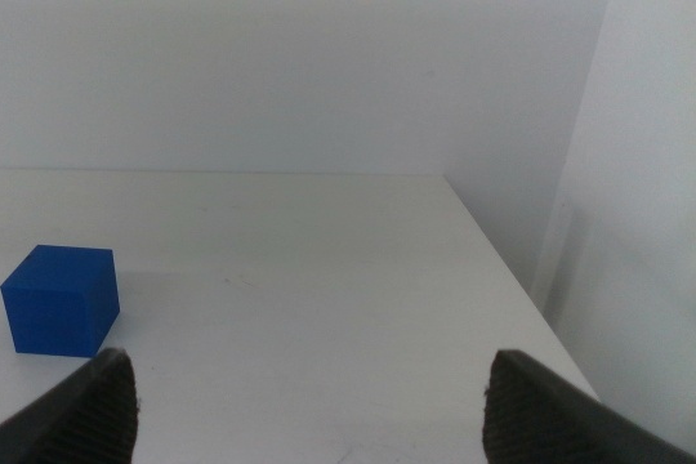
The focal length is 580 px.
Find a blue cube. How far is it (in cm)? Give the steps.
Location: (58, 290)
Opposite edges: (3, 297), (118, 304)
Span in the image = √((118 − 3)² + (304 − 297)²) = 115 px
Real span ≈ 7.4 cm
Depth = focal length × real span ÷ span in the image = 580 × 7.4 ÷ 115 = 37.3 cm
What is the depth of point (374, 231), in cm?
53.3
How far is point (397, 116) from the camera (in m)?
0.624
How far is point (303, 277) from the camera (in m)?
0.459
